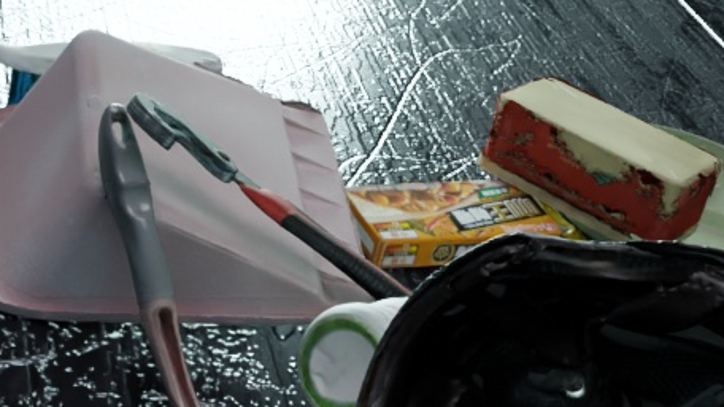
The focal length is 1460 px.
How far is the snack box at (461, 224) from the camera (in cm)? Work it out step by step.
Endpoints: (363, 239), (576, 228)
Real size ~ 15.8 cm
Size in the image = sqrt((576 - 363)**2 + (239 - 228)**2) = 213 px
Depth = focal length * real size / size in the image = 1460 * 15.8 / 213 = 108.3 cm
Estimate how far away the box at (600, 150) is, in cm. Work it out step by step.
Endpoints: (494, 108), (703, 211)
Real size ~ 17.8 cm
Size in the image = sqrt((703 - 494)**2 + (211 - 108)**2) = 233 px
Depth = focal length * real size / size in the image = 1460 * 17.8 / 233 = 111.5 cm
